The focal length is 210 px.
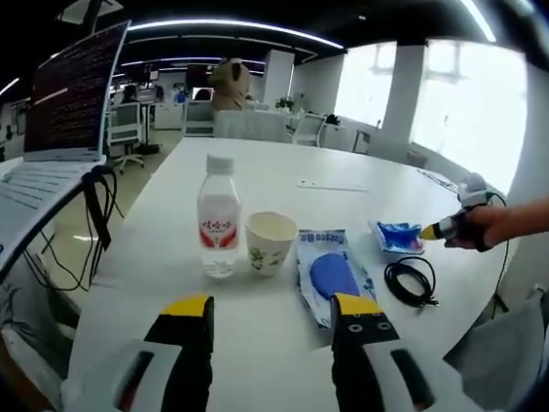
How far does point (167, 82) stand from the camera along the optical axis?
4.756m

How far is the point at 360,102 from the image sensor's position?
354.7cm

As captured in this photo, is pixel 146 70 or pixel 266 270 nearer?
pixel 266 270

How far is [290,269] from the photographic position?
0.323m

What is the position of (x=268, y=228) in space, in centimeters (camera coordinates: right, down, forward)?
(-0.9, 3.3, 30.2)

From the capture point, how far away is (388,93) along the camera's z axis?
281.4 cm

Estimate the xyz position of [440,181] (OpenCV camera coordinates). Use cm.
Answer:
(137.8, -20.6, 128.8)

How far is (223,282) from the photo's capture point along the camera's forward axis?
0.277m

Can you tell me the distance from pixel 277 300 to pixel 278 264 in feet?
0.173

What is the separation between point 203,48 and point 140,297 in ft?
22.140

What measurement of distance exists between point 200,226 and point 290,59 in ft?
21.646

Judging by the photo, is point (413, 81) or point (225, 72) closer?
point (225, 72)

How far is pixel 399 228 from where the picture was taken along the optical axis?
1.239 feet

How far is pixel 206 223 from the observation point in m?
0.230

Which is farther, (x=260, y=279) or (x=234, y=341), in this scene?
(x=260, y=279)

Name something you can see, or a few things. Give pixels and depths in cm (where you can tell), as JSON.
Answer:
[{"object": "open laptop", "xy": [48, 146]}, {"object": "flat wipes pack", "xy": [331, 278], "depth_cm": 30.2}, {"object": "coiled black cable", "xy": [411, 280]}, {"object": "blue tissue pack", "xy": [397, 236], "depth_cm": 36.5}, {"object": "water bottle", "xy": [219, 217]}, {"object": "white table", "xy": [247, 365], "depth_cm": 17.6}]

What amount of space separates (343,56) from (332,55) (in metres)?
0.515

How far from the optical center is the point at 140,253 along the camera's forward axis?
0.942 ft
